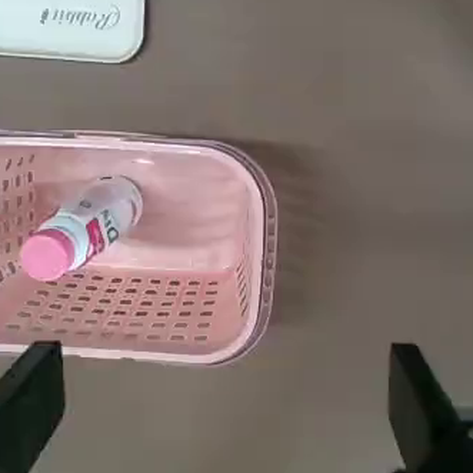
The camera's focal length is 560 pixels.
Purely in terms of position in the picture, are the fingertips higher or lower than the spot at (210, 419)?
The fingertips are higher in the picture.
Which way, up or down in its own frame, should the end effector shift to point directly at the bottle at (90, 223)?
Move the gripper down.
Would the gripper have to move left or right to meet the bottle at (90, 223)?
Looks like left.
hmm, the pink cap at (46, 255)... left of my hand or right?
Hmm, left.
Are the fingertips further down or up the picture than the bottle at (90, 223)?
In the picture, the fingertips appear further down.
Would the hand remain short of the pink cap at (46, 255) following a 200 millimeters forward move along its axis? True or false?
True.
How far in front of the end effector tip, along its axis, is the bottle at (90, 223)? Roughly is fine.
32 centimeters from the fingertips.
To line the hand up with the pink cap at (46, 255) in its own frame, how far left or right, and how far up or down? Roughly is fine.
Move 16 centimeters left and 5 centimeters down.
